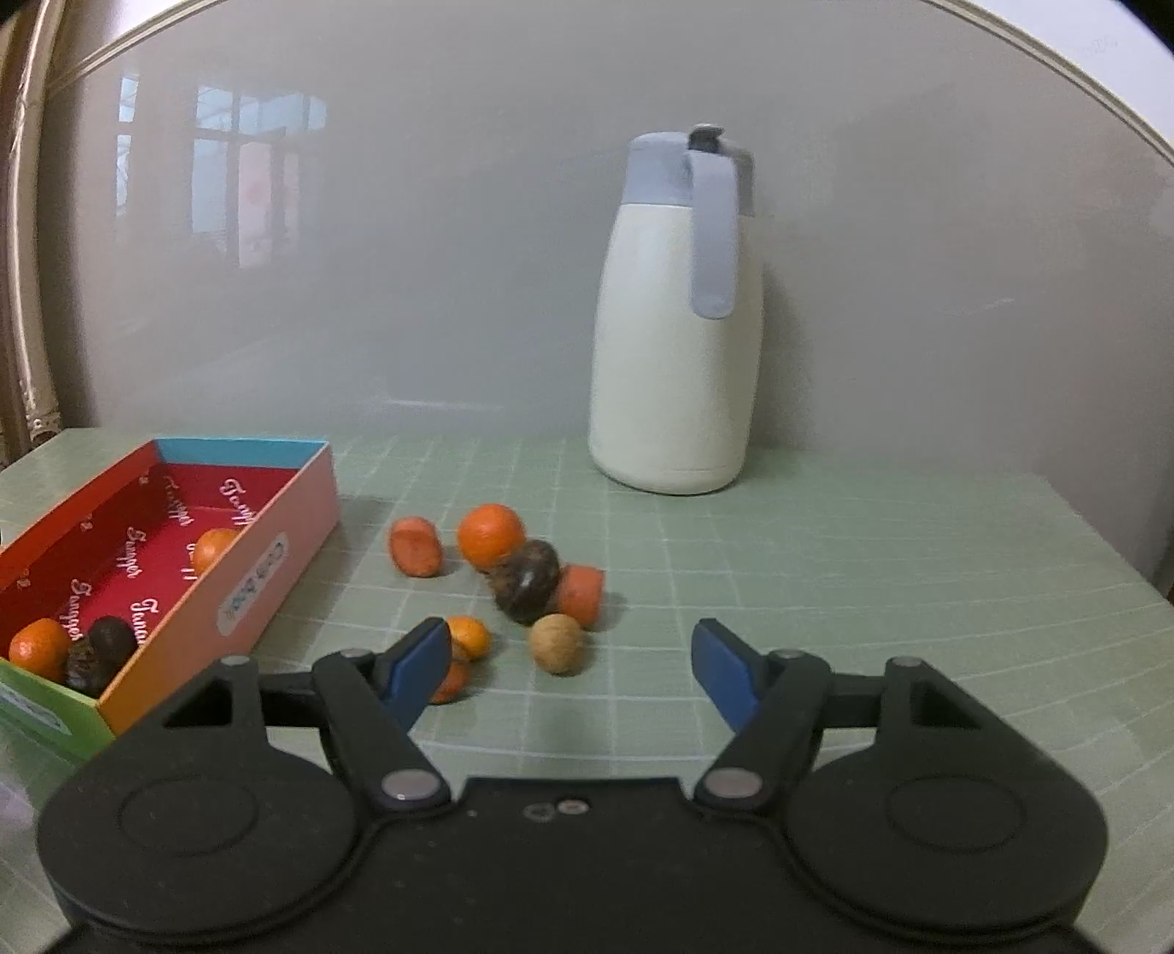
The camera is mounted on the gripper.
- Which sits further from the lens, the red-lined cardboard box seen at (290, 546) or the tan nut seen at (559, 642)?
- The red-lined cardboard box sits farther back.
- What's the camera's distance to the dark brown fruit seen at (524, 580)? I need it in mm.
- 258 millimeters or so.
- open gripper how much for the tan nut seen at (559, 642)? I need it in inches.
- That'd be about 1.0 inches.
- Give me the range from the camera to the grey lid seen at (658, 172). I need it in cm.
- About 31.6 centimeters.
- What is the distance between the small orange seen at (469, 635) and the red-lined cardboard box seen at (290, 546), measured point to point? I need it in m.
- 0.122 meters or so.
